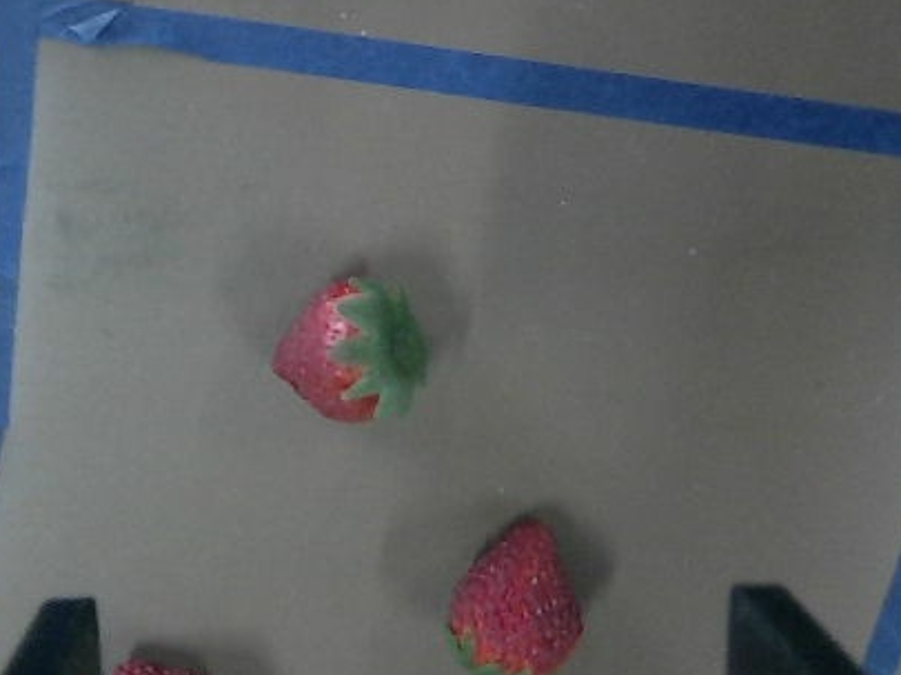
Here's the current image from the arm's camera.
sideways move needed to align with the strawberry near (353, 356)? Report lengths in millimeters. Roughly is fine.
The left-right offset of the strawberry near (353, 356) with respect to the end effector is 8mm left.
How far does the TCP still need to travel forward to reach the level of the strawberry near (353, 356)? Report lengths in millimeters. Roughly is fine.
Depth-wise, along the approach, the strawberry near (353, 356) lies in front of the fingers by 60mm.
What's the image-vertical offset of the strawberry near (353, 356) from the gripper's line in the wrist camera? Report lengths in millimeters. Roughly is fine.
Viewed through the wrist-mounted camera, the strawberry near (353, 356) is displaced vertically from the gripper's boresight by 28mm up.
